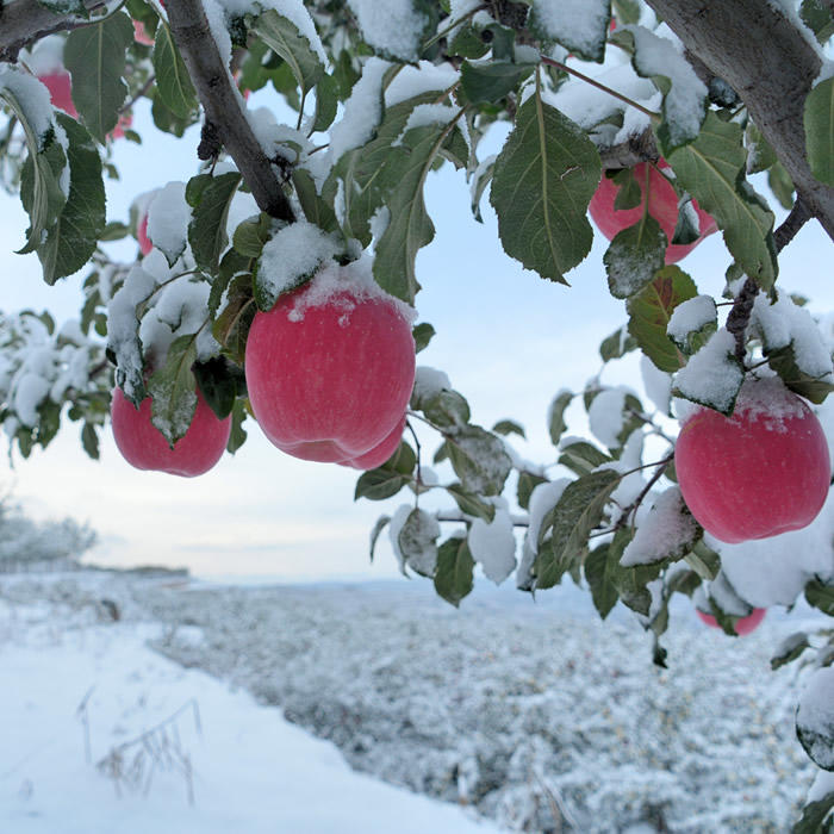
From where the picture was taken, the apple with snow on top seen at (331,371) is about 486 mm away.
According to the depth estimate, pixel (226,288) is 506 mm from the camera.
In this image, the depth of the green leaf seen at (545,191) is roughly 444 mm.
